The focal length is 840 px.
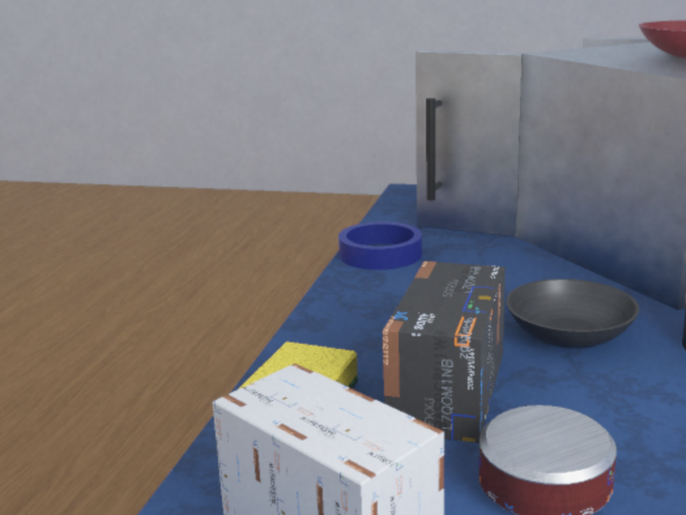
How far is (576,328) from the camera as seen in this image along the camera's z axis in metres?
0.733

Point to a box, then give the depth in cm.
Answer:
[446, 347], 56.1 cm

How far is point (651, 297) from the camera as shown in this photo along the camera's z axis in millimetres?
798

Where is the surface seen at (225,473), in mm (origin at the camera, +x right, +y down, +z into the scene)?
(-69, 128, 507)

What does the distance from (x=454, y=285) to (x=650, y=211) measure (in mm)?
258

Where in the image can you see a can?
(546, 463)

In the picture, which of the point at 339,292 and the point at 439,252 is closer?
the point at 339,292

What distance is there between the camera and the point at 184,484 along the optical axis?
0.555 meters

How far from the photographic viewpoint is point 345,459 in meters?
0.432

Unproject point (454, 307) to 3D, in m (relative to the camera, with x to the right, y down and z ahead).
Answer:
(0.080, 0.036, 0.600)

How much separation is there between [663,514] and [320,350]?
0.281 meters

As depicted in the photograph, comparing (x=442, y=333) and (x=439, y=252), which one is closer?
(x=442, y=333)

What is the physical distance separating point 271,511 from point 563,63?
57.0 centimetres

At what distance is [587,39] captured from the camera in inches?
41.20

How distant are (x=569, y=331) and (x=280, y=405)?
0.287 m

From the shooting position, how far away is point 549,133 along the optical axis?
88.9cm

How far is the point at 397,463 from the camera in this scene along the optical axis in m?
0.430

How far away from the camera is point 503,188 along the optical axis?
3.152 feet
